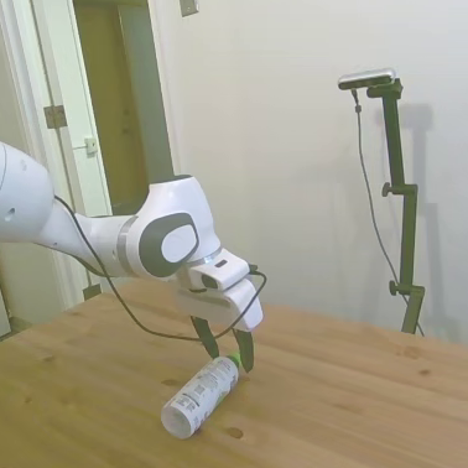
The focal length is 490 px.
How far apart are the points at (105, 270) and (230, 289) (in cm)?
19.2
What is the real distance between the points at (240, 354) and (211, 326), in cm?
9.1
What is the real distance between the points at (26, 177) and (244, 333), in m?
0.436
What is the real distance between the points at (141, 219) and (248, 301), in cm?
20.6
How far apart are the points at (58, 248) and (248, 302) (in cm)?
29.2
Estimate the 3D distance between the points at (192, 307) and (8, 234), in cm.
39.4
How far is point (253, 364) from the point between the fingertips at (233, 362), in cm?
4.8
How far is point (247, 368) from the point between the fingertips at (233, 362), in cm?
5.0
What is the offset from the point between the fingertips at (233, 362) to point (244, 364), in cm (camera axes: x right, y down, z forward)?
1.6, -0.9, -4.7
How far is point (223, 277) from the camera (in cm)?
73.4
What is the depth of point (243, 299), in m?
0.742
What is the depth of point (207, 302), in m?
0.808
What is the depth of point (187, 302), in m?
0.857
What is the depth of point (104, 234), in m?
0.727
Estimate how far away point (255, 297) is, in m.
0.757
